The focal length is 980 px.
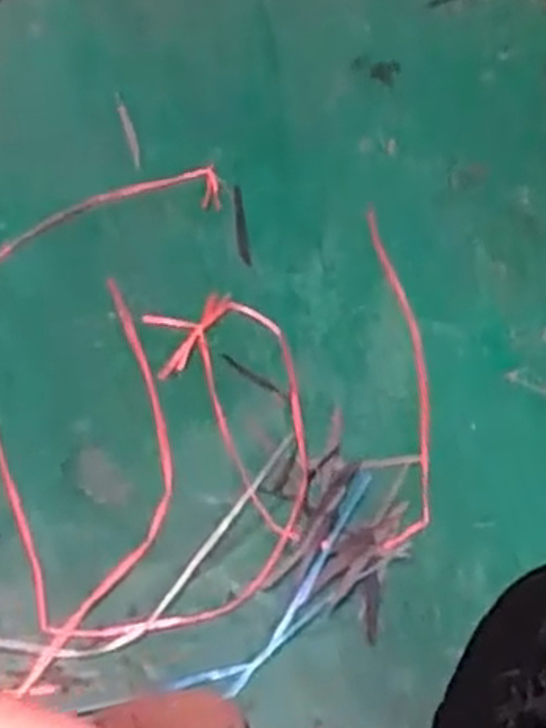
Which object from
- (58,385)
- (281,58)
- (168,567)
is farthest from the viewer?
(281,58)

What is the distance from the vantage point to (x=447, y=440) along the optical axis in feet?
2.863

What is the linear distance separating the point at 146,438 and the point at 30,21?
0.593 meters

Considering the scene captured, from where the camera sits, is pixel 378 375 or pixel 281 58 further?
pixel 281 58

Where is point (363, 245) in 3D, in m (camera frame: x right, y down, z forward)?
(0.099, -0.130, 1.051)

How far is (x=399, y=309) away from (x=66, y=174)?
1.616 ft

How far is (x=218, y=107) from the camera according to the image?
1.200 m

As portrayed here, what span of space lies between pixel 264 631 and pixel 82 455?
0.724 ft

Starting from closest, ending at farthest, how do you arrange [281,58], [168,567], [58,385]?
[168,567]
[58,385]
[281,58]

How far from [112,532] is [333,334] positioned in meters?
0.293

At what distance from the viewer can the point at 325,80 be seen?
3.894 feet

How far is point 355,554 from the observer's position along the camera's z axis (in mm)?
811

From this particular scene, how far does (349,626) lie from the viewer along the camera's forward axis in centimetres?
78.0

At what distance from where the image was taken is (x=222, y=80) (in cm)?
121.6

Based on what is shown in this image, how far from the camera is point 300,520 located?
0.831 metres

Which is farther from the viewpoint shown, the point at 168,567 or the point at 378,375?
the point at 378,375

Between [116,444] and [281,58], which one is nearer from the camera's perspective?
[116,444]

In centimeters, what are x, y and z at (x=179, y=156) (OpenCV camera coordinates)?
(-11.3, -25.6, 119.1)

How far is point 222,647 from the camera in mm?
772

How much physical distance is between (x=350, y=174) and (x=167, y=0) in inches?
14.86

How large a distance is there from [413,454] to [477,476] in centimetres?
6.0

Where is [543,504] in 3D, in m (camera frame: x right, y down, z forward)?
(0.235, 0.120, 0.840)

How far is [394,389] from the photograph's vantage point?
0.899 metres
